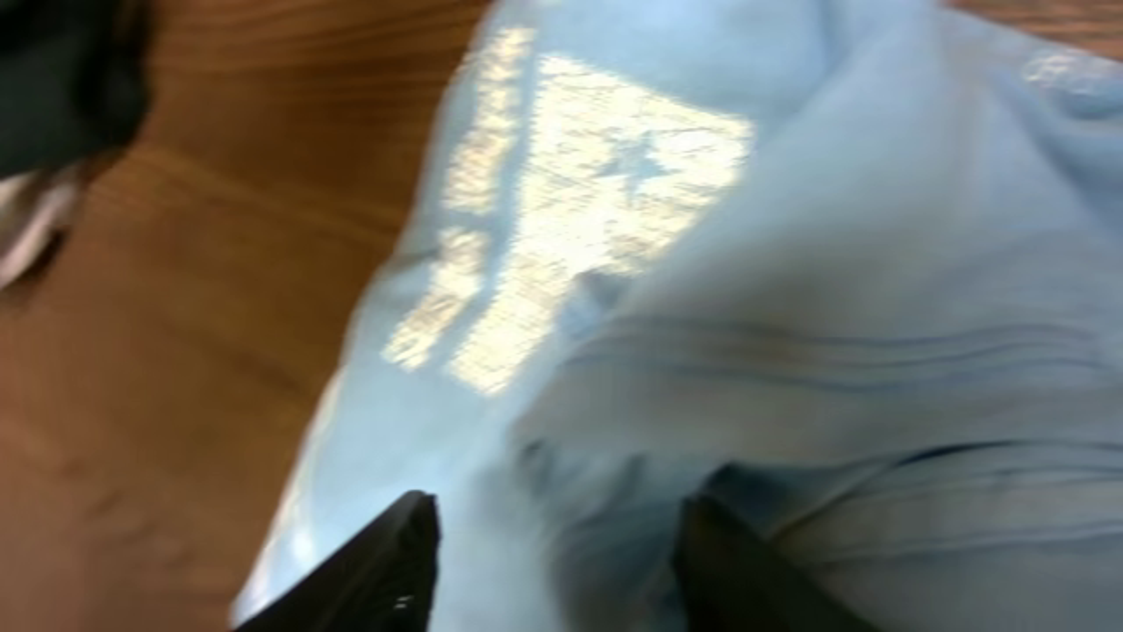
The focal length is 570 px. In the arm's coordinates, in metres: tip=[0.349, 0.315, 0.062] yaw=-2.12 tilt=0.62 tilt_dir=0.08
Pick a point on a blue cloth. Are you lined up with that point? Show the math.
Blue cloth: pixel (855, 343)
Where the gripper would land, going straight down: (608, 485)
Error right in the picture ≈ 0.049 m
Error up in the picture ≈ 0.030 m
Picture right, in the arm's axes = (cos(yaw), sin(yaw)) = (cos(-2.12), sin(-2.12)) = (-0.522, -0.853)
Picture up, in the arm's axes = (-sin(yaw), cos(yaw)) = (0.853, -0.522)
Move = error right × picture right + error up × picture up = 0.049 × (-0.522, -0.853) + 0.030 × (0.853, -0.522) = (0.000, -0.057) m
Goal = tip + move = (0.349, 0.315) + (0.000, -0.057) = (0.349, 0.258) m
Distance to move = √(0.000² + (-0.057)²) = 0.057 m
Lined up (within 0.02 m)? 0.057 ≥ 0.02, so no
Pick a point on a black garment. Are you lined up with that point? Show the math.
Black garment: pixel (72, 88)
Where the gripper would land, going straight down: (608, 485)
Error right in the picture ≈ -0.257 m
Error up in the picture ≈ 0.143 m
Picture right, in the arm's axes = (cos(yaw), sin(yaw)) = (cos(-2.12), sin(-2.12)) = (-0.522, -0.853)
Picture up, in the arm's axes = (-sin(yaw), cos(yaw)) = (0.853, -0.522)
Move = error right × picture right + error up × picture up = -0.257 × (-0.522, -0.853) + 0.143 × (0.853, -0.522) = (0.256, 0.145) m
Goal = tip + move = (0.349, 0.315) + (0.256, 0.145) = (0.605, 0.460) m
Distance to move = √(0.256² + 0.145²) = 0.294 m
Lined up (within 0.02 m)? 0.294 ≥ 0.02, so no
